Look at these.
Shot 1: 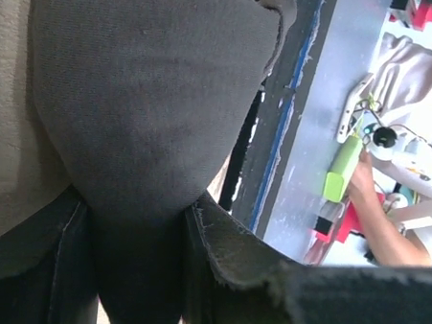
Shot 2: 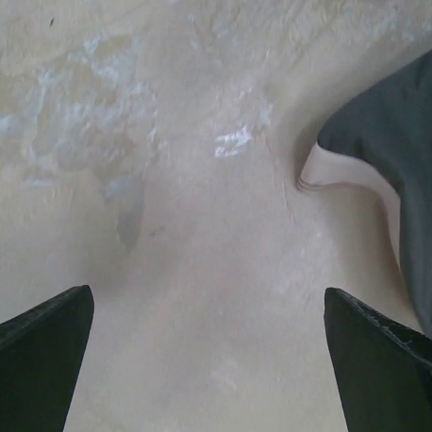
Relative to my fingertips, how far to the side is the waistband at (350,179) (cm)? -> 8.0 to the right
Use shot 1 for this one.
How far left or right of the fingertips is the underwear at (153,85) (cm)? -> 0.5 to the right
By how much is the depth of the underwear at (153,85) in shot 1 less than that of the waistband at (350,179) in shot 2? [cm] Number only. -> 14.3
